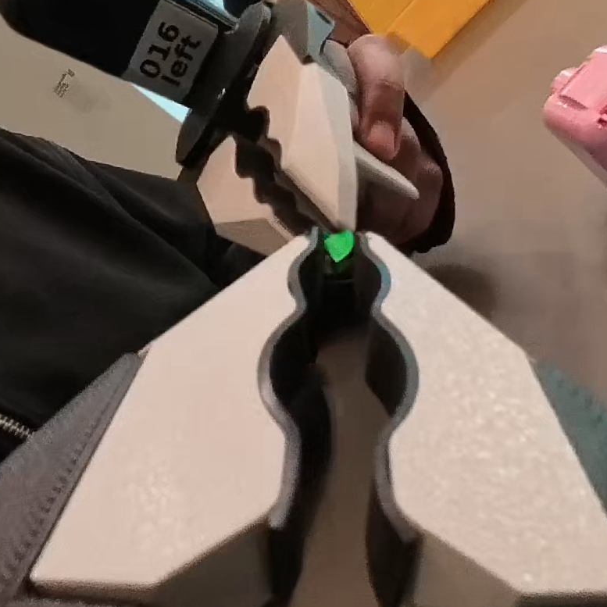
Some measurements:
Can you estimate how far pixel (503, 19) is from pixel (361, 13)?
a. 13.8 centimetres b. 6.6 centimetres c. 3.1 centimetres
a
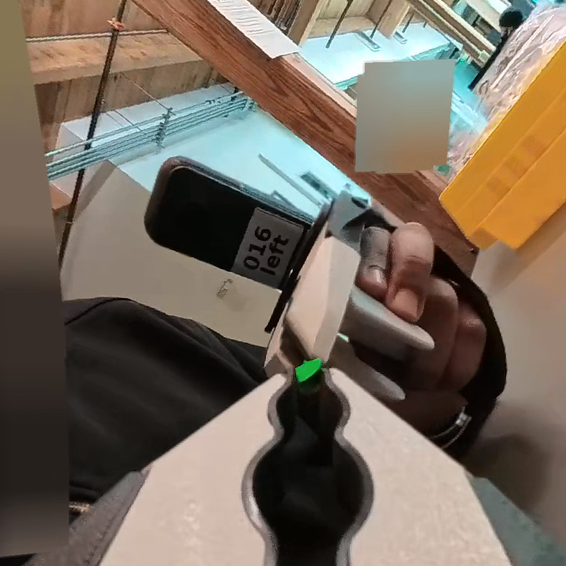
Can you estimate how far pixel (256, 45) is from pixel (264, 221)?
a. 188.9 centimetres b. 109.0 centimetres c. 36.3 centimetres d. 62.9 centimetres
a
